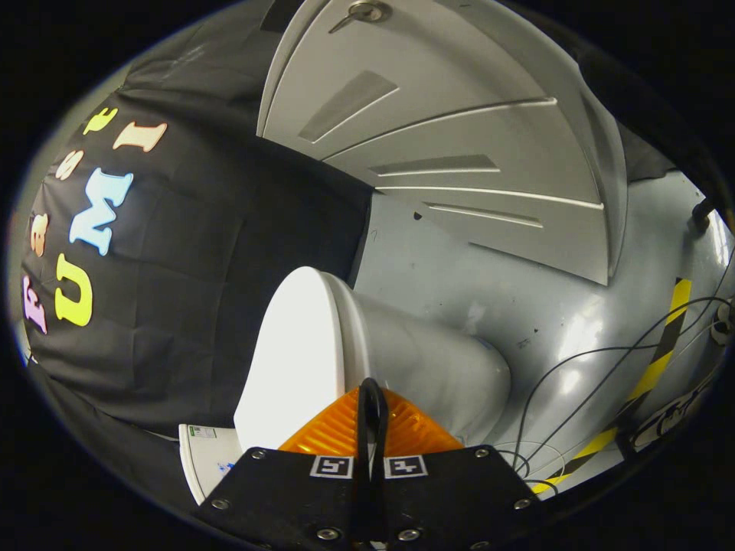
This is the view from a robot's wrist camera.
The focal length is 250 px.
point x=492, y=308 depth (centimeters)	45.8
farther item, point x=244, y=204 vs the small label near x=204, y=433	point x=244, y=204
point x=244, y=133 minus point x=441, y=139 depth (centimeters)	65.7
the black cloth wall near x=185, y=291 camera depth (centimeters)	76.4
viewer distance to point x=212, y=132 (centimeters)	75.3
farthest of point x=355, y=150 and point x=262, y=288	point x=262, y=288
dist the small label near x=204, y=433 to the black cloth wall near x=185, y=291 (centimeters)	62.8
